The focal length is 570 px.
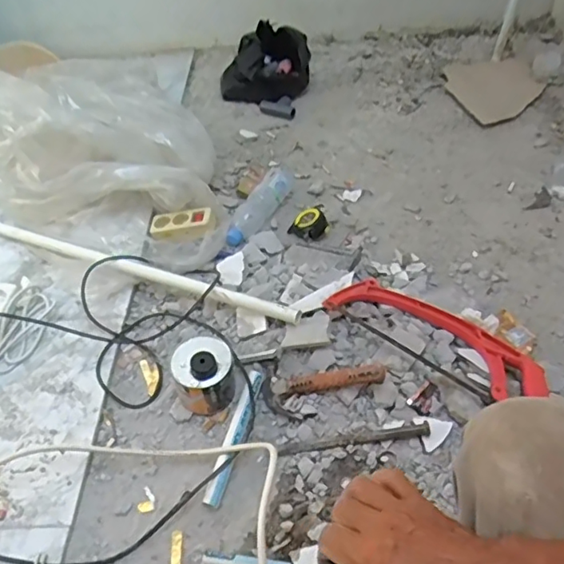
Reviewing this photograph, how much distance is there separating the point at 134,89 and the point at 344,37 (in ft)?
2.539

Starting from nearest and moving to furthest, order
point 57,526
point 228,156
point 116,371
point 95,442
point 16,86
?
point 57,526
point 95,442
point 116,371
point 16,86
point 228,156

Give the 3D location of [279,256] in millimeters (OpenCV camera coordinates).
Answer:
(-6, -53, 1161)

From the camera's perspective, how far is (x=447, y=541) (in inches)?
15.73

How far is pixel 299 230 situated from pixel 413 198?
0.280 meters

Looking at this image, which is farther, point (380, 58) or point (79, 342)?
point (380, 58)

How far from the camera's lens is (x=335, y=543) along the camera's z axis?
0.416 meters

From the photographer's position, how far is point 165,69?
1739 millimetres

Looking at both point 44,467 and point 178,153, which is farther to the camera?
point 178,153

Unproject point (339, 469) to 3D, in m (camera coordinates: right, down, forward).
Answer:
(0.087, 0.282, 0.851)

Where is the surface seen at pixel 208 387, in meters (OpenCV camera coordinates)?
(-0.116, 0.166, 0.885)

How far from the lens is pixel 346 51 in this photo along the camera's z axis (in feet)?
5.768

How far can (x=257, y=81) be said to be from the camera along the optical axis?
1548 mm

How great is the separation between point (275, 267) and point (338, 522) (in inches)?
28.28

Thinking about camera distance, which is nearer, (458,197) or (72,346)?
(72,346)

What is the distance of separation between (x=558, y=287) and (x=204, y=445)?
71.0 centimetres

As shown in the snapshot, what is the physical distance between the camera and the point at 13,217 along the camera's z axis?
1309 millimetres

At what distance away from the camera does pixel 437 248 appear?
3.817 feet

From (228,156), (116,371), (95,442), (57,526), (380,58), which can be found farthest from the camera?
(380,58)

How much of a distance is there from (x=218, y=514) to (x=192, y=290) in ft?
1.327

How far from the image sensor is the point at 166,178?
3.954ft

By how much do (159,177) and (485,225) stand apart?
0.693 metres

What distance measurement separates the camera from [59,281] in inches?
44.96
